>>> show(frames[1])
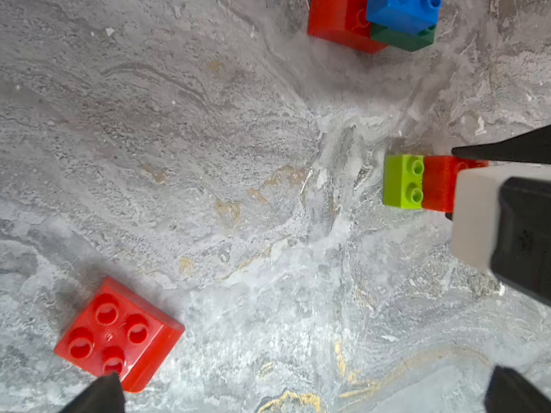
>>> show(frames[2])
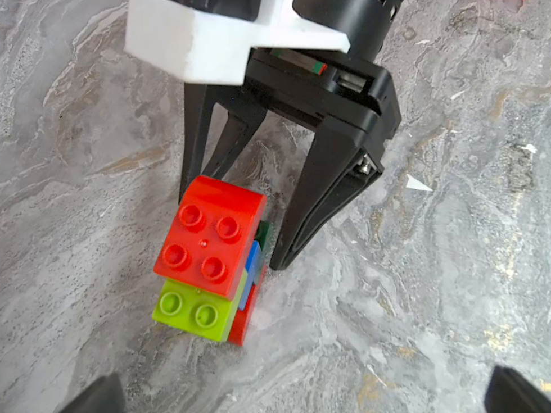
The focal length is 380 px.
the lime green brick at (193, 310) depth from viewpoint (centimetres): 15.9
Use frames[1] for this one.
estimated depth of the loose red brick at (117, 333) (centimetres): 16.7
